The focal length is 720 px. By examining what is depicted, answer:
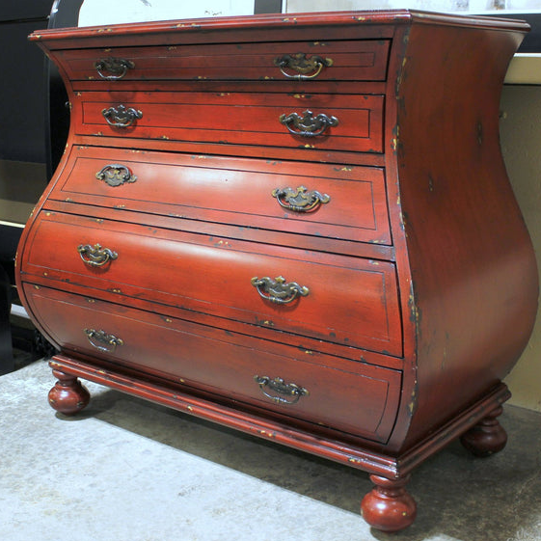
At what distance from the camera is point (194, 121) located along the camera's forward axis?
5.72 feet

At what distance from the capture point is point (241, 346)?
1645 mm

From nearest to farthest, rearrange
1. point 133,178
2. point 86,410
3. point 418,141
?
point 418,141, point 133,178, point 86,410

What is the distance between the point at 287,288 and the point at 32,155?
1335 mm

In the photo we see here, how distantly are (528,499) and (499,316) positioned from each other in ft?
1.50

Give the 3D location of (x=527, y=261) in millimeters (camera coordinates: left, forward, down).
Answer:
(-652, 1822, -22)

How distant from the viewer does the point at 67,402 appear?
6.94 feet

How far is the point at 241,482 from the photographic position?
1.81 meters

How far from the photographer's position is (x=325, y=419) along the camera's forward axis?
1608mm

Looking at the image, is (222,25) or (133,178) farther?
(133,178)

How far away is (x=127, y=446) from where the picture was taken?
199 centimetres

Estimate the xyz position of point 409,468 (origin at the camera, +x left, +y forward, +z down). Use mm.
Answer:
(-299, 1557, 426)

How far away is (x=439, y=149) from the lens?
62.7 inches

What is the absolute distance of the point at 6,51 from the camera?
2.49m

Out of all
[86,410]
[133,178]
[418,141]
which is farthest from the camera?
[86,410]

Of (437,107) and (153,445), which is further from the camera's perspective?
(153,445)

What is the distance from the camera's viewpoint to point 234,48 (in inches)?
62.1

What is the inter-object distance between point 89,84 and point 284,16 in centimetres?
71

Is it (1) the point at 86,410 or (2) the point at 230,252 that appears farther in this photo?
(1) the point at 86,410

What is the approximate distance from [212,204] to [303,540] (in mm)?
776

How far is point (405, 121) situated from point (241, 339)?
0.60 meters

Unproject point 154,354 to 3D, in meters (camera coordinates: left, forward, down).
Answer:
(0.29, 1.84, 0.21)

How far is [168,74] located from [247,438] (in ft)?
3.32
